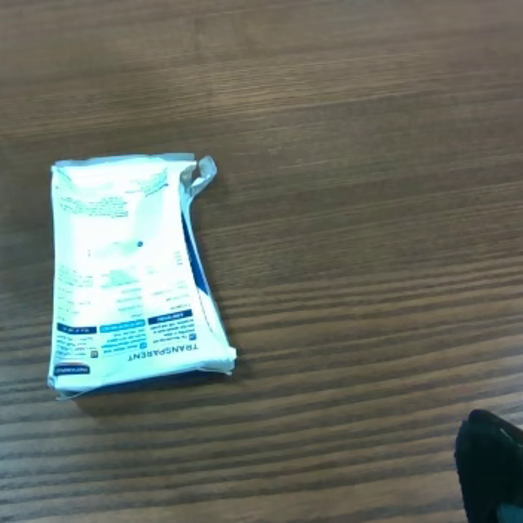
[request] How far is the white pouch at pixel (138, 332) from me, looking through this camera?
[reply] The scene depth at the white pouch at pixel (138, 332) is 21.4 cm.
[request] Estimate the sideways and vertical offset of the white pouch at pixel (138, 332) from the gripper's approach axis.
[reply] In the tool frame, pointing the fingers straight at the white pouch at pixel (138, 332) calls for a shift of 3.3 cm to the left and 4.7 cm down.
